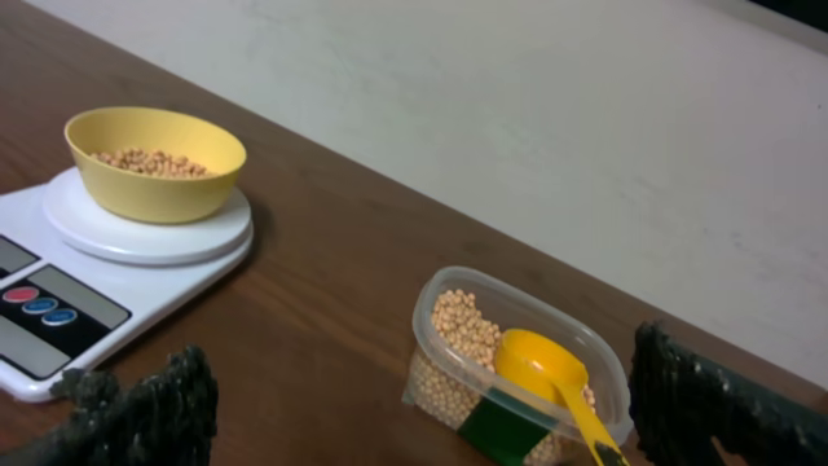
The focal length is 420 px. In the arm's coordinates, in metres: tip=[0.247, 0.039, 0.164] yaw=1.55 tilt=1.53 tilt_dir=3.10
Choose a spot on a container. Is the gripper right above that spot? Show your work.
Container: pixel (502, 429)
Going straight down, the gripper lands: below the picture
Error right in the picture: about 0.112 m
Error up in the picture: about 0.110 m
Picture right, in the arm's axes = (cos(yaw), sin(yaw)) = (cos(1.55), sin(1.55)) = (0.021, 1.000)
Picture up, in the arm's axes = (-sin(yaw), cos(yaw)) = (-1.000, 0.021)
Move = error right * picture right + error up * picture up = 0.112 * (0.021, 1.000) + 0.110 * (-1.000, 0.021) = (-0.108, 0.114) m
New position = tip + move = (0.247, 0.039) + (-0.108, 0.114) = (0.139, 0.153) m
Length of the move = sqrt((-0.108)^2 + 0.114^2) = 0.157 m
Lined up (within 0.02 m)? 0.157 >= 0.02, so no
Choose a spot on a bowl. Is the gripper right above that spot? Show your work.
Bowl: pixel (154, 161)
Going straight down, the gripper lands: below the picture
Error right in the picture: about -0.182 m
Error up in the picture: about 0.253 m
Picture right, in the arm's axes = (cos(yaw), sin(yaw)) = (cos(1.55), sin(1.55)) = (0.021, 1.000)
Picture up, in the arm's axes = (-sin(yaw), cos(yaw)) = (-1.000, 0.021)
Move = error right * picture right + error up * picture up = -0.182 * (0.021, 1.000) + 0.253 * (-1.000, 0.021) = (-0.257, -0.177) m
New position = tip + move = (0.247, 0.039) + (-0.257, -0.177) = (-0.010, -0.138) m
Length of the move = sqrt((-0.257)^2 + (-0.177)^2) = 0.312 m
Lined up (within 0.02 m)? 0.312 >= 0.02, so no
